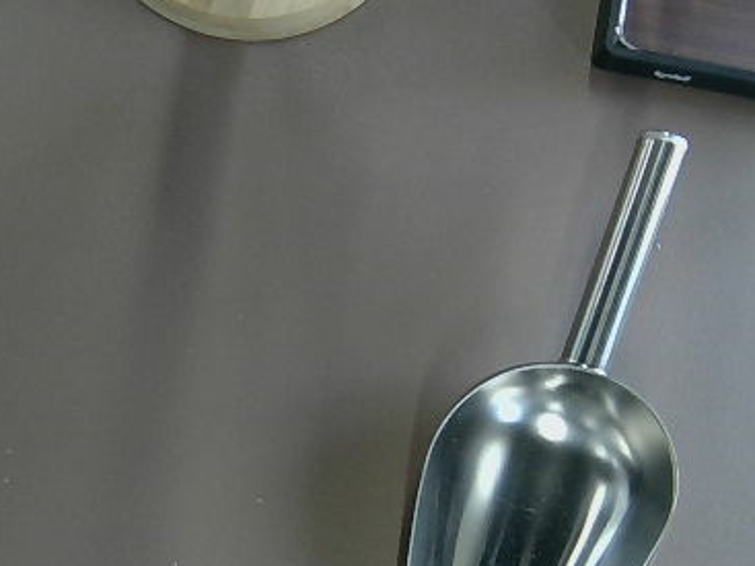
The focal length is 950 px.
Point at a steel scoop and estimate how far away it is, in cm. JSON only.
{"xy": [548, 490], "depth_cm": 38.0}
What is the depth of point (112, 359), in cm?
39.9
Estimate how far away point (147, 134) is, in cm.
40.7
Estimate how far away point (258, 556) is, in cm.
39.7
